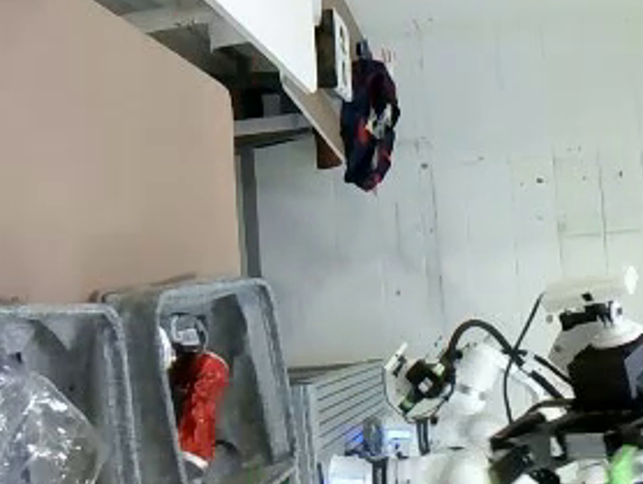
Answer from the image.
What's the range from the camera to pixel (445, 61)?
3.67 meters
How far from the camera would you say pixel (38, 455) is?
0.59 meters
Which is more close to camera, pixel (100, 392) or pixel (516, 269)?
pixel (100, 392)
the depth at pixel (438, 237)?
3.63 meters
